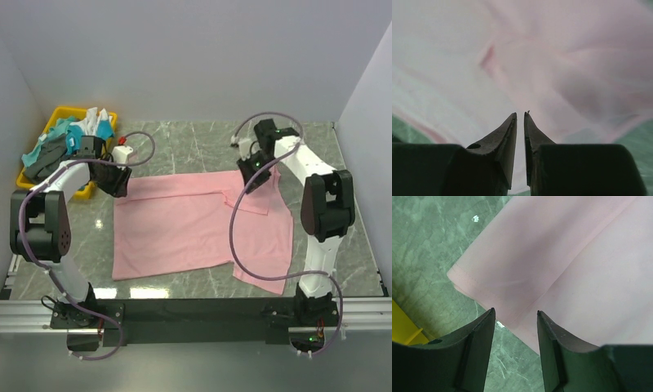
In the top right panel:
Relative to the camera, the pink cloth at (575, 61) sits at a depth of 171mm.
For alignment with the pink cloth at (575, 61), the direction of travel is right.
